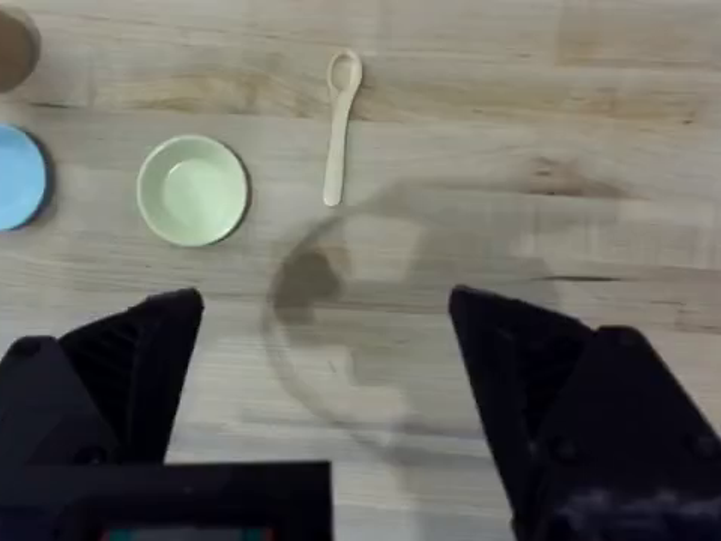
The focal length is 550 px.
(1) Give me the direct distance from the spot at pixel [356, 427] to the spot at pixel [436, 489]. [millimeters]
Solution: About 73 mm apart.
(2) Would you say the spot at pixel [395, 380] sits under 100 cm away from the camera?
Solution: yes
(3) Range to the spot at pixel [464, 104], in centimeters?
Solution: Maybe 39 cm.
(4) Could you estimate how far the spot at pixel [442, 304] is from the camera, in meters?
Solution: The camera is 0.40 m from the spot at pixel [442, 304].
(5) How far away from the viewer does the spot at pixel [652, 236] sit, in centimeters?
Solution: 40 cm.
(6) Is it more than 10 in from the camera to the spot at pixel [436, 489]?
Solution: yes
